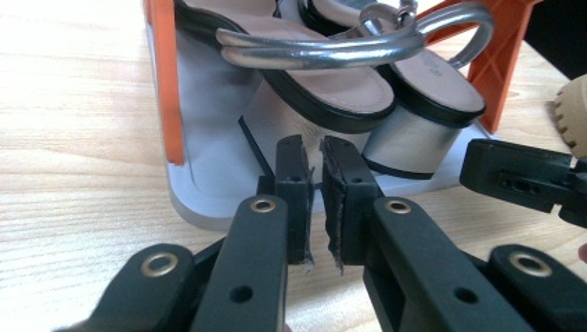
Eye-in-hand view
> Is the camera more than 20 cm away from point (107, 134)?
no
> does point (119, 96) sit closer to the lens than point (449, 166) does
yes
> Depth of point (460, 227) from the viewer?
18.2 cm, roughly.
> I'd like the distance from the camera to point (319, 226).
14.9 cm.
